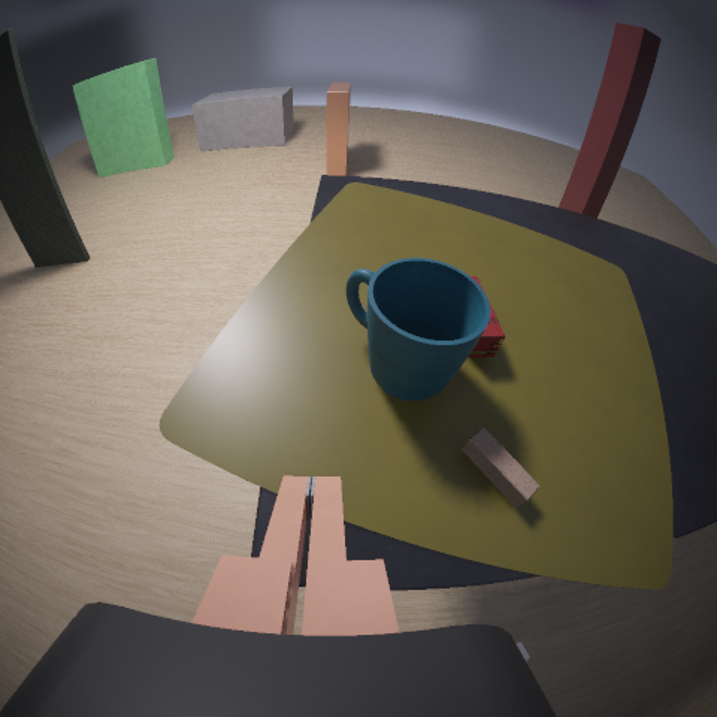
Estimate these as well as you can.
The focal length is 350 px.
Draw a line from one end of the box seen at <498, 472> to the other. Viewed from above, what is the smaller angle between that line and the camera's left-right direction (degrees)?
52
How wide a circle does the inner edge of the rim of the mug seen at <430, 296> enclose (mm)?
74
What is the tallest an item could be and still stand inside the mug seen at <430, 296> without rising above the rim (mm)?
69
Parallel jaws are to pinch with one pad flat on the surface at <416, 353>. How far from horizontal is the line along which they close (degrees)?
3
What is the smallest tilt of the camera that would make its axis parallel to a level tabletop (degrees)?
53
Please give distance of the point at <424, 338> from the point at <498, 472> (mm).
125
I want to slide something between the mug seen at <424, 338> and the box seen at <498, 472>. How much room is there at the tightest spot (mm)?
41
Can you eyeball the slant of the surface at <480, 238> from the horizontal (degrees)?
0
